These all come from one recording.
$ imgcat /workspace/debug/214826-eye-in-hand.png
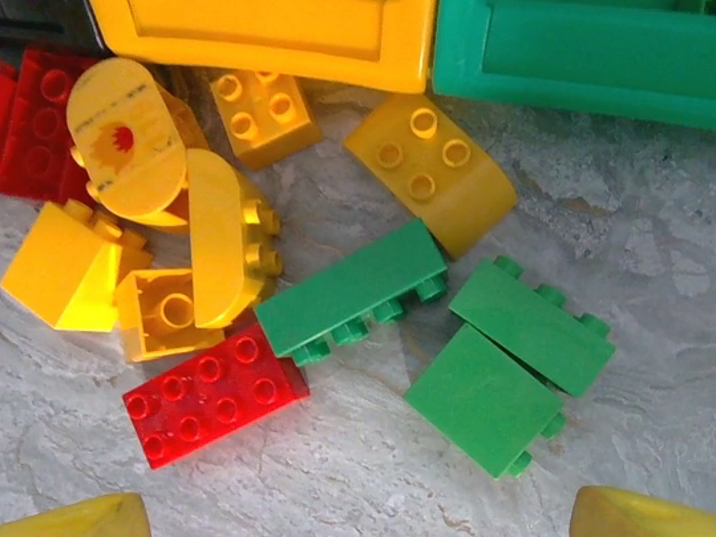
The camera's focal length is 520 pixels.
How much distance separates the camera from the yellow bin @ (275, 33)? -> 0.172 m.
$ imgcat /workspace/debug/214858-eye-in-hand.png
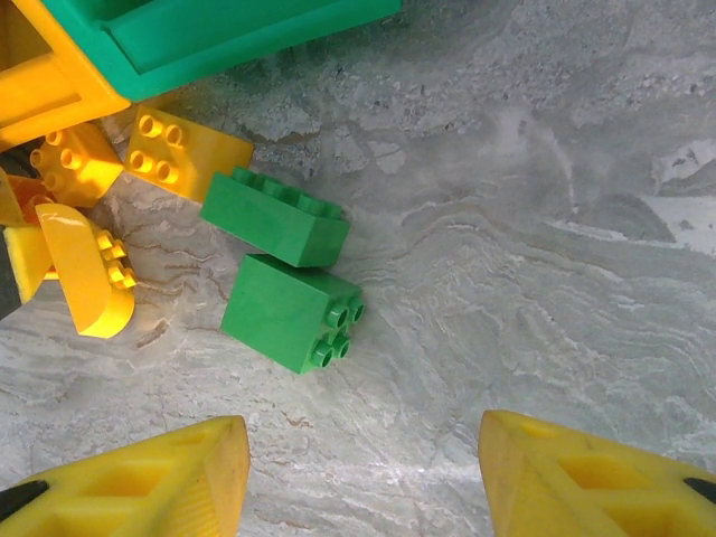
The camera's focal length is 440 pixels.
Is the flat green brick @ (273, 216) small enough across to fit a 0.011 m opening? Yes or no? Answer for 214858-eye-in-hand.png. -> No.
